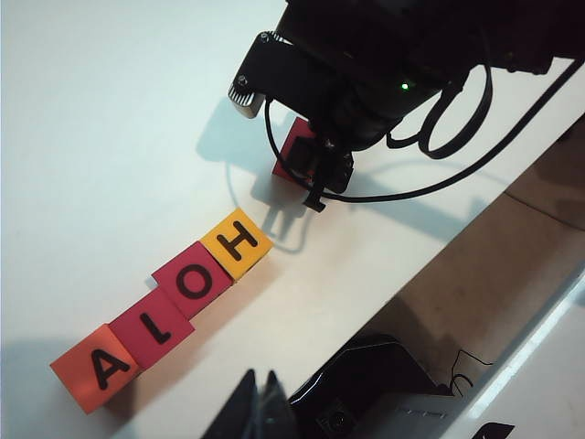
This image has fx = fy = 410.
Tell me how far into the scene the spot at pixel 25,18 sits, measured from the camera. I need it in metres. 0.461 metres
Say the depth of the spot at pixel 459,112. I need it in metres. 0.545 metres
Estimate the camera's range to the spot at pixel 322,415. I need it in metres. 1.089 metres
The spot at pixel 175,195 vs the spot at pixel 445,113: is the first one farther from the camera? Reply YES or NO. NO
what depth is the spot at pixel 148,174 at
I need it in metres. 0.445 metres
